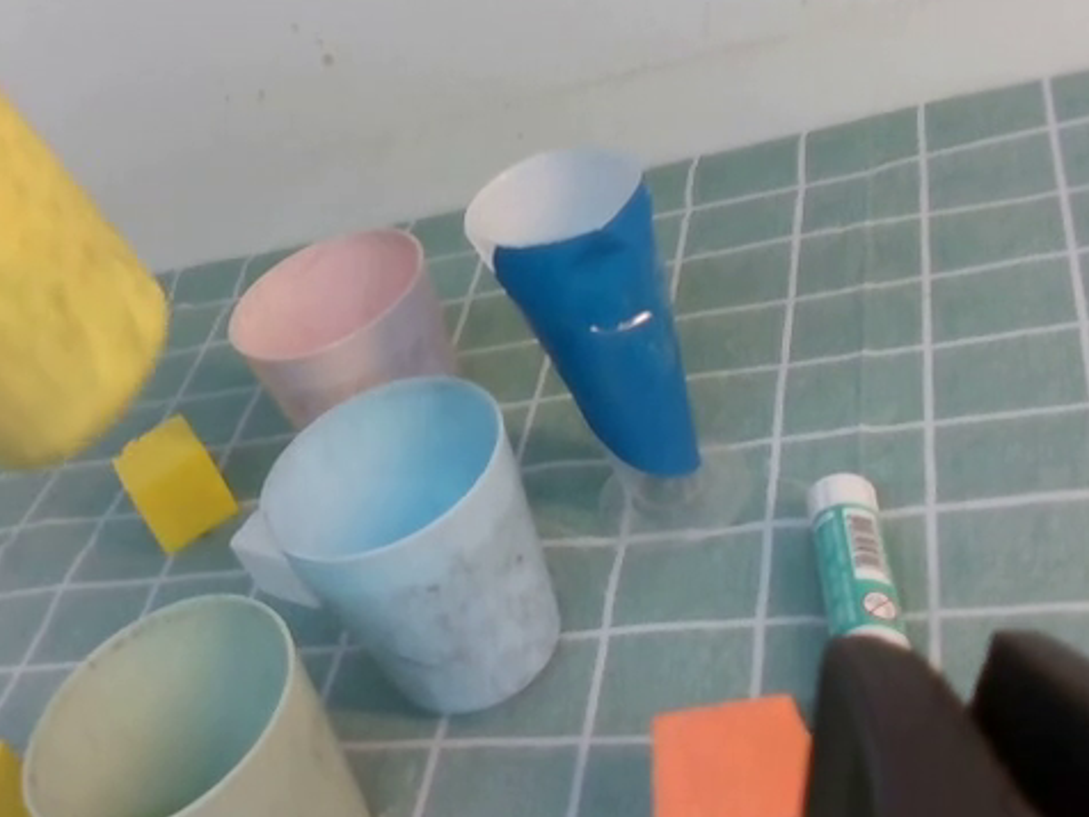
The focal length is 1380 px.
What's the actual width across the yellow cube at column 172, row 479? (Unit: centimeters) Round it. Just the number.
3
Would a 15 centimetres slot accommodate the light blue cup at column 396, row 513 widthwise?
yes
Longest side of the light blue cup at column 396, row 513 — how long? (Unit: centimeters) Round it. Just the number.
10
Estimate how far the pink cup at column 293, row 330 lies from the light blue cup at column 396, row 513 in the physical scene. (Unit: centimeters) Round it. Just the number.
10
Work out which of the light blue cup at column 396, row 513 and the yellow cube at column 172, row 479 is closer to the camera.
light blue cup
